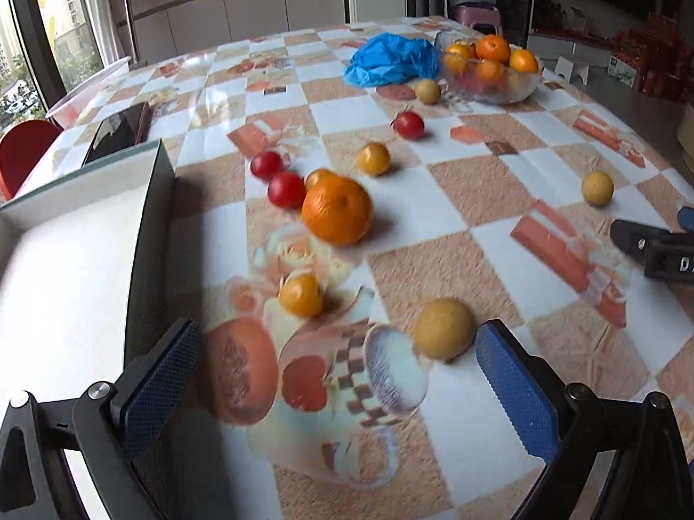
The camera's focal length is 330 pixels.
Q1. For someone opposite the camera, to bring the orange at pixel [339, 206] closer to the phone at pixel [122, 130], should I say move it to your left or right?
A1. Right

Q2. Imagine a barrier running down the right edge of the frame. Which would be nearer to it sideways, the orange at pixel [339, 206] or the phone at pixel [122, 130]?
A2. The orange

